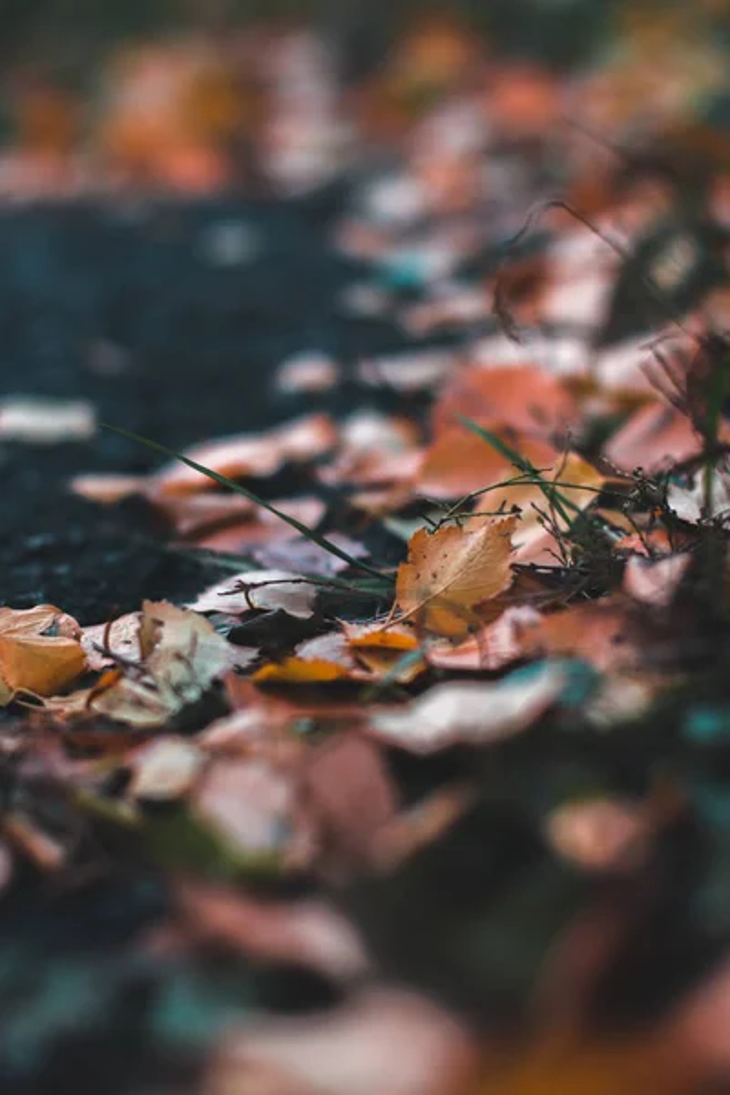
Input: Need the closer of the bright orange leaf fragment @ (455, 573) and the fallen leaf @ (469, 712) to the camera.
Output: The fallen leaf is closer to the camera.
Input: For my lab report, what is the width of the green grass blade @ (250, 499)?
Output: I'd say 0.3 cm.
